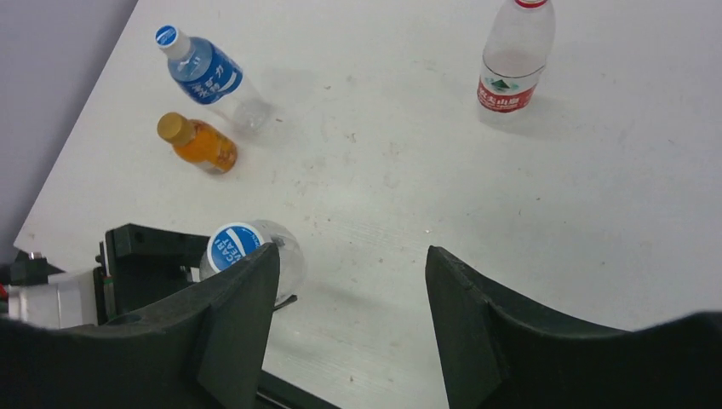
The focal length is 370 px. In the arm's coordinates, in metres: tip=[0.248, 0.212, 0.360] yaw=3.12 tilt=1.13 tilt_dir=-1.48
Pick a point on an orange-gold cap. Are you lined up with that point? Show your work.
Orange-gold cap: pixel (176, 131)
Spot straight below the gripper: (413, 282)
Offset right in the image: about -0.290 m
Offset up in the image: about 0.187 m
Image right, in the arm's axes = (cos(yaw), sin(yaw)) = (cos(3.12), sin(3.12)) = (-1.000, 0.022)
Image up, in the arm's axes = (-sin(yaw), cos(yaw)) = (-0.022, -1.000)
Move = offset right * image right + offset up * image up = -0.290 * (-1.000, 0.022) + 0.187 * (-0.022, -1.000) = (0.286, -0.193) m
New position = tip + move = (0.248, 0.212) + (0.286, -0.193) = (0.534, 0.019) m
Length of the move = sqrt(0.286^2 + (-0.193)^2) = 0.345 m
Lined up (within 0.02 m)? 0.345 >= 0.02, so no
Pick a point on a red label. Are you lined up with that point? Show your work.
Red label: pixel (497, 102)
Spot straight below the gripper: (413, 282)
Offset right in the image: about 0.114 m
Offset up in the image: about 0.209 m
Image right, in the arm's axes = (cos(yaw), sin(yaw)) = (cos(3.12), sin(3.12)) = (-1.000, 0.022)
Image up, in the arm's axes = (-sin(yaw), cos(yaw)) = (-0.022, -1.000)
Move = offset right * image right + offset up * image up = 0.114 * (-1.000, 0.022) + 0.209 * (-0.022, -1.000) = (-0.119, -0.206) m
New position = tip + move = (0.248, 0.212) + (-0.119, -0.206) = (0.129, 0.006) m
Length of the move = sqrt((-0.119)^2 + (-0.206)^2) = 0.238 m
Lined up (within 0.02 m)? 0.238 >= 0.02, so no
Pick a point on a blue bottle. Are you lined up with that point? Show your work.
Blue bottle: pixel (206, 74)
Spot straight below the gripper: (413, 282)
Offset right in the image: about -0.227 m
Offset up in the image: about 0.237 m
Image right, in the arm's axes = (cos(yaw), sin(yaw)) = (cos(3.12), sin(3.12)) = (-1.000, 0.022)
Image up, in the arm's axes = (-sin(yaw), cos(yaw)) = (-0.022, -1.000)
Move = offset right * image right + offset up * image up = -0.227 * (-1.000, 0.022) + 0.237 * (-0.022, -1.000) = (0.222, -0.242) m
New position = tip + move = (0.248, 0.212) + (0.222, -0.242) = (0.470, -0.030) m
Length of the move = sqrt(0.222^2 + (-0.242)^2) = 0.328 m
Lined up (within 0.02 m)? 0.328 >= 0.02, so no
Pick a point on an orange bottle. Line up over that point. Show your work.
Orange bottle: pixel (203, 148)
Spot straight below the gripper: (413, 282)
Offset right in the image: about -0.281 m
Offset up in the image: about 0.181 m
Image right, in the arm's axes = (cos(yaw), sin(yaw)) = (cos(3.12), sin(3.12)) = (-1.000, 0.022)
Image up, in the arm's axes = (-sin(yaw), cos(yaw)) = (-0.022, -1.000)
Move = offset right * image right + offset up * image up = -0.281 * (-1.000, 0.022) + 0.181 * (-0.022, -1.000) = (0.277, -0.187) m
New position = tip + move = (0.248, 0.212) + (0.277, -0.187) = (0.525, 0.025) m
Length of the move = sqrt(0.277^2 + (-0.187)^2) = 0.334 m
Lined up to begin with (within 0.02 m)? 0.334 >= 0.02, so no
